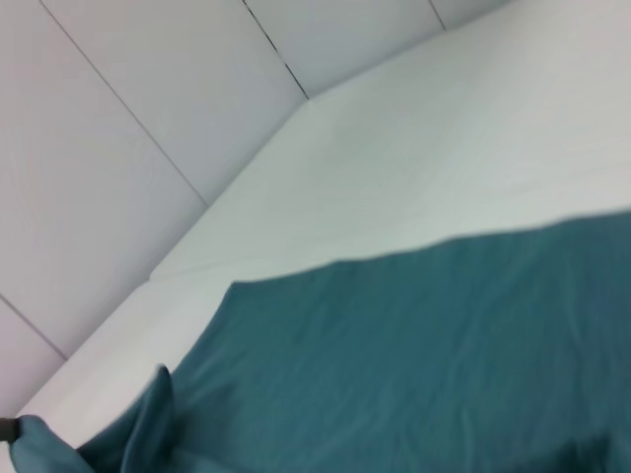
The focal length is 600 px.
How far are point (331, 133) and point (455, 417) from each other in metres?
0.739

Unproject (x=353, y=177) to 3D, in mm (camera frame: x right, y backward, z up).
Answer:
(44, -819, 84)

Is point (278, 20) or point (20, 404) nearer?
point (20, 404)

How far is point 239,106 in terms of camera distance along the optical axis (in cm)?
127.7

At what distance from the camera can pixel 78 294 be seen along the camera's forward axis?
102.3cm

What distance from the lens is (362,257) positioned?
0.621m

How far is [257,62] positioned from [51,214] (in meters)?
0.558

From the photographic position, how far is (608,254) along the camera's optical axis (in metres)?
0.407

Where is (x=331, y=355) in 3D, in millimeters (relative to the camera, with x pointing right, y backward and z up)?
(9, -512, -100)

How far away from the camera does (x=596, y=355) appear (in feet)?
1.149

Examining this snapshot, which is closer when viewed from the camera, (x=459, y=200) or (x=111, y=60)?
(x=459, y=200)

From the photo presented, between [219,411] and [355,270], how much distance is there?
0.188 m

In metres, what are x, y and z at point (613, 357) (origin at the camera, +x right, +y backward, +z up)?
(0.166, -0.343, -0.067)

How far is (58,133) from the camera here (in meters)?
1.026

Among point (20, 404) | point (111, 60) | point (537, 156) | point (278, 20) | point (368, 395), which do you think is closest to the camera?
point (368, 395)

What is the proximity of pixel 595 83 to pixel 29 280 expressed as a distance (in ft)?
2.824

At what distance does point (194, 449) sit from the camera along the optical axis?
1.727 feet

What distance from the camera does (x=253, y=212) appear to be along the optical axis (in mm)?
978

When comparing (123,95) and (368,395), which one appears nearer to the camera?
(368,395)

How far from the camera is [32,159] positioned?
0.994 metres

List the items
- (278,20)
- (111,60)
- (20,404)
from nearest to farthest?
(20,404), (111,60), (278,20)

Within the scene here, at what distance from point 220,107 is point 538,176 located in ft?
2.757

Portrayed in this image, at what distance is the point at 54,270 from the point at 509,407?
0.848 metres
